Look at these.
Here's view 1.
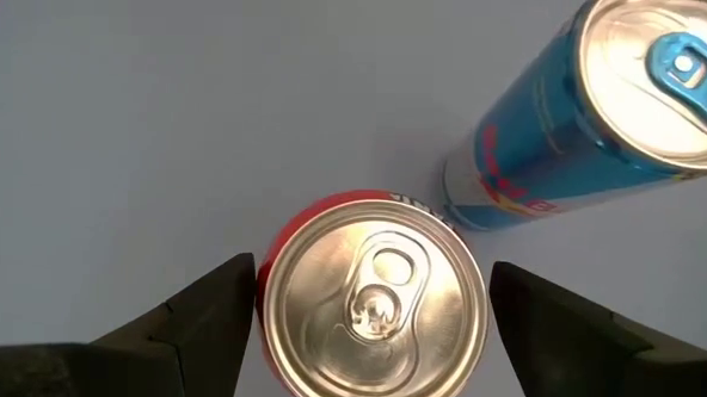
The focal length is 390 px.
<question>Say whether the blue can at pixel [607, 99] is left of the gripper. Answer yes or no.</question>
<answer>no</answer>
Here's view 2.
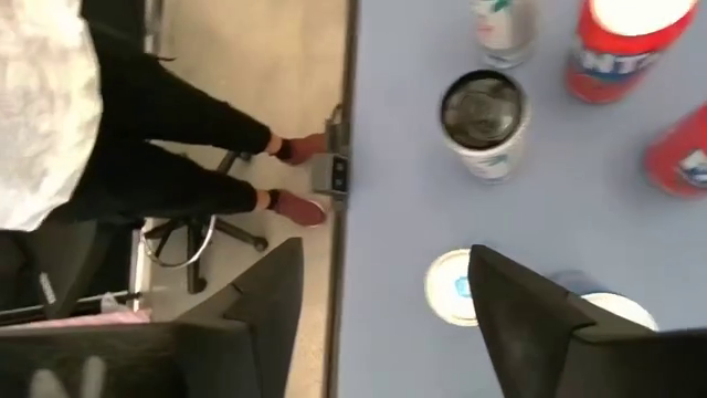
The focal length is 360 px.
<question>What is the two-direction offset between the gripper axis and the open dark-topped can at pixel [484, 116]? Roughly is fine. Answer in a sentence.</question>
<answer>Before approaching the open dark-topped can at pixel [484, 116], the arm must first move 7cm right and 3cm up.</answer>
